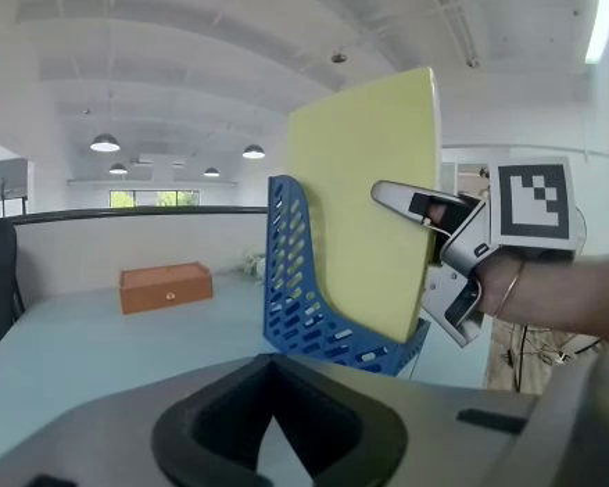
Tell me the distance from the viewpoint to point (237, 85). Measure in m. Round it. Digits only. 3.3
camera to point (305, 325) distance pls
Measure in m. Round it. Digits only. 0.3
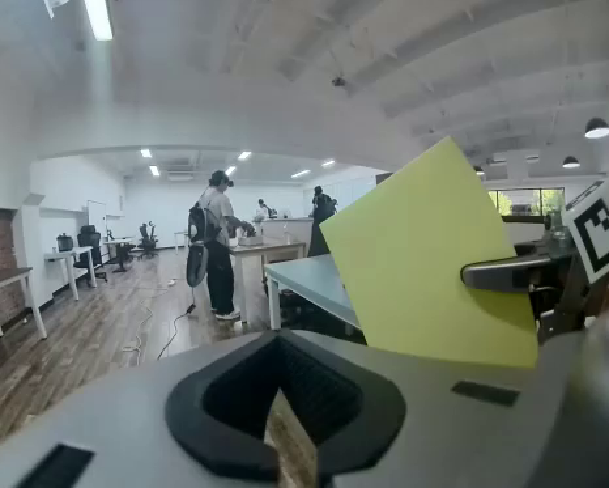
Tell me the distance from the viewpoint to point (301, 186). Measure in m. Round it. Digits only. 5.6
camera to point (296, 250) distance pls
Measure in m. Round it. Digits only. 2.2
